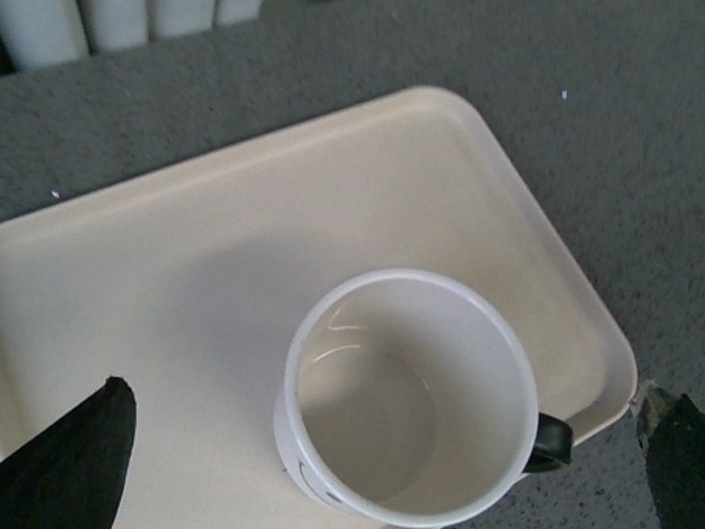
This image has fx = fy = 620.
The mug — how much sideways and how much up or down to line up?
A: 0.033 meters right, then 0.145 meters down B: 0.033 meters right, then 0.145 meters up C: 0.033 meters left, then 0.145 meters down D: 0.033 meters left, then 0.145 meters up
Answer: A
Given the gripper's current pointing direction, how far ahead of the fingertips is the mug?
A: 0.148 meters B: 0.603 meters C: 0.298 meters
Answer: A
